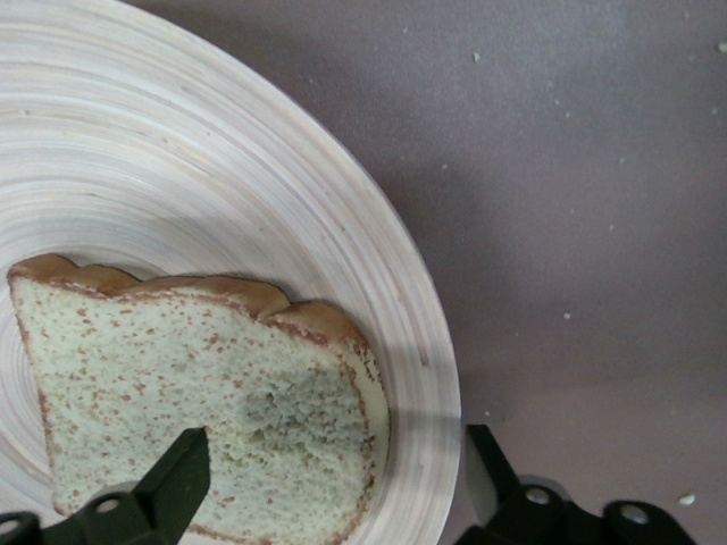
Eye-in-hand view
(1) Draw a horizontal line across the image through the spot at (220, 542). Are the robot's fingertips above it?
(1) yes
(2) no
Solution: 1
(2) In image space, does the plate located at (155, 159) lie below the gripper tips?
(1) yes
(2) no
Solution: 2
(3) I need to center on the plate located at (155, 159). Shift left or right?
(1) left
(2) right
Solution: 1
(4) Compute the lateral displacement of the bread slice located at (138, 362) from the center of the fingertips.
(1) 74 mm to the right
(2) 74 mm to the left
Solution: 2
